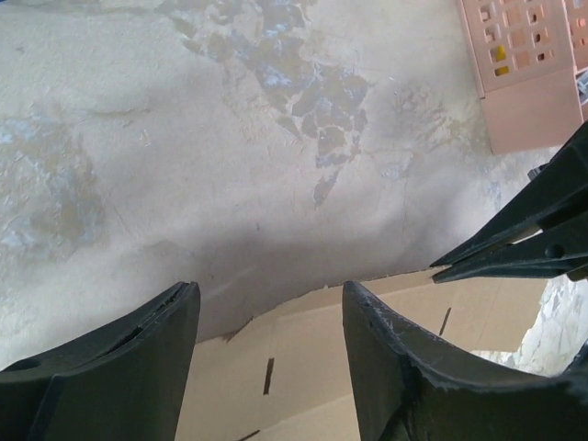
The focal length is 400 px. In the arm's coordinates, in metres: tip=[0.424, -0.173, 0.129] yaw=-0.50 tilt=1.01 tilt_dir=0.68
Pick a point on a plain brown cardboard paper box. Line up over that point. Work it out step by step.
Plain brown cardboard paper box: at (268, 385)
Spot straight below the gripper: (181, 275)
Gap right in the picture: about 0.059 m
Gap up in the picture: about -0.074 m
Picture right, in the arm's axes = (cos(yaw), sin(yaw)) = (cos(-0.50), sin(-0.50)) = (0.878, -0.479)
Picture up, in the arm's axes = (-sin(yaw), cos(yaw)) = (0.479, 0.878)
Move = gap right * picture right + gap up * picture up = 0.059 * (0.878, -0.479) + (-0.074) * (0.479, 0.878) = (0.016, -0.093) m
Goal = tip + move = (0.424, -0.173) + (0.016, -0.093) = (0.440, -0.266) m
Length of the move = sqrt(0.016^2 + (-0.093)^2) = 0.094 m
Lined up before moving (within 0.02 m)? 0.094 >= 0.02, so no
